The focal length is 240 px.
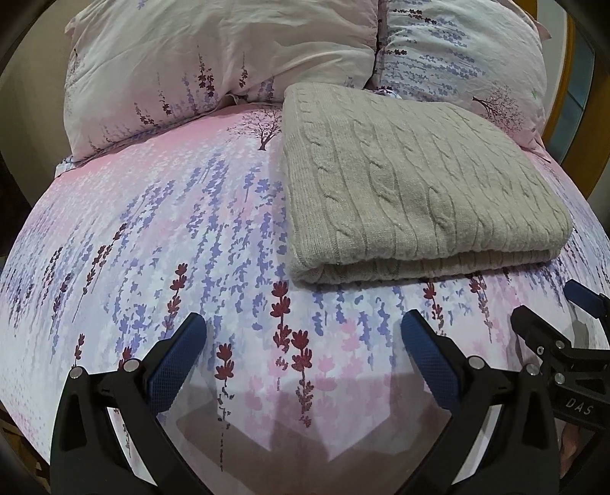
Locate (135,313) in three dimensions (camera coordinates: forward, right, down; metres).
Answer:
(0.110, -0.101, 0.040)

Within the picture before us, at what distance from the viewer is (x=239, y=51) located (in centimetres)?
19.3

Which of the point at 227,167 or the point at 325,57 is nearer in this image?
the point at 227,167

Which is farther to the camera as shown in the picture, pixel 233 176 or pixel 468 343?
pixel 233 176

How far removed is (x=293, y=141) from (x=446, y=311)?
13.0 centimetres

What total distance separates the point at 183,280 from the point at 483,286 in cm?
18.5

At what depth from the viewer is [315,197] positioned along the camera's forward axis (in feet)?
0.353

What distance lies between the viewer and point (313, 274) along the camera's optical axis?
0.362 ft

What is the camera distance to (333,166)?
0.113 meters

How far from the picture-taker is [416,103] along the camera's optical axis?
18.4 centimetres

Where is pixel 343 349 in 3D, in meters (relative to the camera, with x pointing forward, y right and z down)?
(0.098, 0.018, 0.046)

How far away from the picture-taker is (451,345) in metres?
0.070

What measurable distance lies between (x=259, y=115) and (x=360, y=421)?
1.000 ft

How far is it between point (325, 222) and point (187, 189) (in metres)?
0.136

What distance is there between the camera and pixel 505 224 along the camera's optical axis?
98 mm

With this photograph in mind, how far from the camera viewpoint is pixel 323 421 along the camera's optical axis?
0.256ft

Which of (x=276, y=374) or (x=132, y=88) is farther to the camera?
(x=132, y=88)

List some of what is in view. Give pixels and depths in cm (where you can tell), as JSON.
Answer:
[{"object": "beige cable-knit garment", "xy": [416, 190]}, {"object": "pink floral bed sheet", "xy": [172, 244], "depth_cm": 14.1}]
